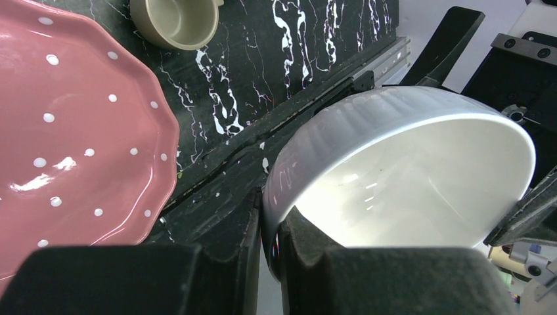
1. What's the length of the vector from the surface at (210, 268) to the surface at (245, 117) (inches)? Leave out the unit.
13.8
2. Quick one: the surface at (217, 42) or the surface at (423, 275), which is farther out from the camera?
surface at (217, 42)
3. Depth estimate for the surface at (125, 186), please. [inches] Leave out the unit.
9.4
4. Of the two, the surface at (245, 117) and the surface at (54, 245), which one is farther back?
surface at (245, 117)
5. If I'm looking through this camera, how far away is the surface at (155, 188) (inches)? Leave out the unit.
9.9
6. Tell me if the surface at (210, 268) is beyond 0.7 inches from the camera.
Yes.
